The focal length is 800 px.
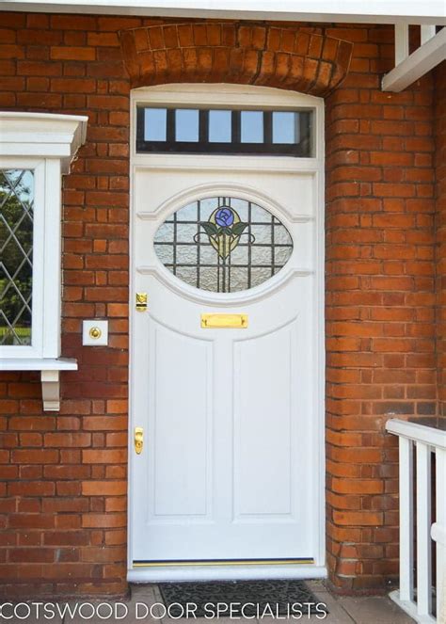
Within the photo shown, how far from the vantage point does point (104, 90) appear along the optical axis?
4.44 metres

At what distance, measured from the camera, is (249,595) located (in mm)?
4391

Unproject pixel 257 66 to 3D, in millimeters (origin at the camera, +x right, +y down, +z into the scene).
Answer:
(193, -1382, 4523)

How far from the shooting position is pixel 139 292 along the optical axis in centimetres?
471

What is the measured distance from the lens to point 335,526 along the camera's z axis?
4.53 meters

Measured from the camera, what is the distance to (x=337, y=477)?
4535 mm

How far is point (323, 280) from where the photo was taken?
4.77 meters

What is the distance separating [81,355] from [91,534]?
97 cm

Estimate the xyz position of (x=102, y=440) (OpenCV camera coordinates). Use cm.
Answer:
(-66, 70, 437)

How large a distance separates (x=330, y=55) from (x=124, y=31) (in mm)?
1160

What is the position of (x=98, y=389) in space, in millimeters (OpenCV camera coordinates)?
(-681, 421, 4391)

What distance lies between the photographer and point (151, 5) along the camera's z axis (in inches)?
131

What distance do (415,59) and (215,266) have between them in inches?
63.2

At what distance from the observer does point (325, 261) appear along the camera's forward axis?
475 centimetres

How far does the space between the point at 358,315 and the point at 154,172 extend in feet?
4.78

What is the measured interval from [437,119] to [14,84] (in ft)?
7.80

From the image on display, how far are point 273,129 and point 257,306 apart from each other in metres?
1.08

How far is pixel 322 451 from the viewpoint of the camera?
15.6 ft
